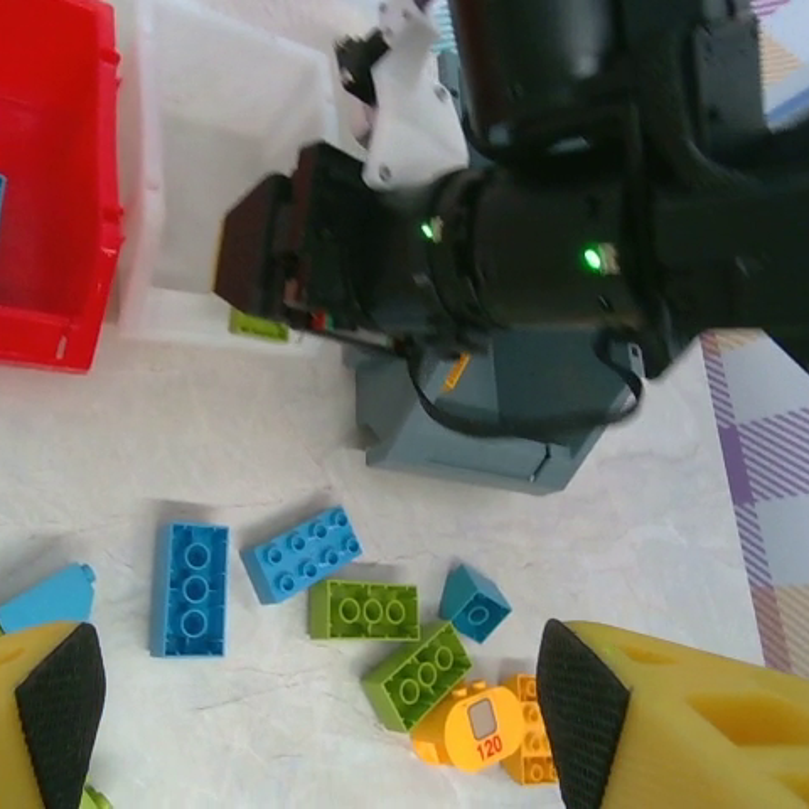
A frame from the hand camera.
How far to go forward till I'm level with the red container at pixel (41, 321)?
Approx. 21.5 centimetres
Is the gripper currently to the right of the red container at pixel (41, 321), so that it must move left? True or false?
True
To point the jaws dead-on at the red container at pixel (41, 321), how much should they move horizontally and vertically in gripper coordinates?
Left 12.3 centimetres, down 2.3 centimetres
